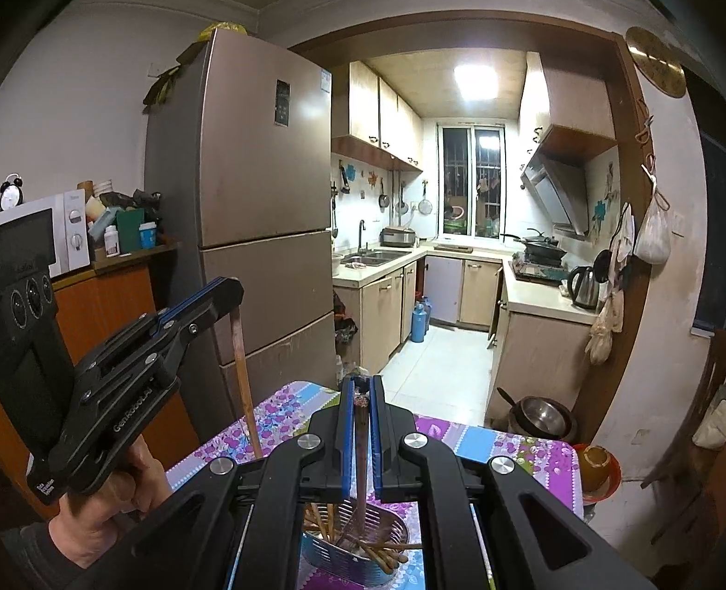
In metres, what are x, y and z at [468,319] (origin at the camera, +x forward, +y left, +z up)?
(2.805, -1.087, -0.242)

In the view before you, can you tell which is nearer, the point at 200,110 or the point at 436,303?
the point at 200,110

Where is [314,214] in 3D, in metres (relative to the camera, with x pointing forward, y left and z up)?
(1.018, 0.179, 0.300)

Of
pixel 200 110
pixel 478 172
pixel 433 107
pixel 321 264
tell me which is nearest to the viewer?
pixel 200 110

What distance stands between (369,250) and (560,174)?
1749 millimetres

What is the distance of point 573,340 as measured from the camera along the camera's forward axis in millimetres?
1107

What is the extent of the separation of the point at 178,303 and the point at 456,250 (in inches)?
102.46

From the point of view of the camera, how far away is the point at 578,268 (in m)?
1.156

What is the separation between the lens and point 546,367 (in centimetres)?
120.7

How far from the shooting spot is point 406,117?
2.337m

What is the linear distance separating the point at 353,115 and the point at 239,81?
3.662 ft

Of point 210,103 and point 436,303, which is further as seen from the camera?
point 436,303

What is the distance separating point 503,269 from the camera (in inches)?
87.76

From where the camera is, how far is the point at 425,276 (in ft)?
9.438

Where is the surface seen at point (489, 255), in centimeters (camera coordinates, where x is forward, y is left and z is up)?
(264.4, -126.3, 40.6)

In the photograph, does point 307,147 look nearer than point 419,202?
Yes

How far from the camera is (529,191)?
8.388 ft

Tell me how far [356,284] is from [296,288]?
24.98 inches

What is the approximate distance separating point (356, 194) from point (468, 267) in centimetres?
127.4

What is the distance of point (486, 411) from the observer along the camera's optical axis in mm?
1472

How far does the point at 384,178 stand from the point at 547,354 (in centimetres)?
247.0

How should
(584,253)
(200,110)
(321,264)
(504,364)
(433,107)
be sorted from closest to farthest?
1. (200,110)
2. (321,264)
3. (504,364)
4. (584,253)
5. (433,107)

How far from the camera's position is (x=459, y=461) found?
6.8cm
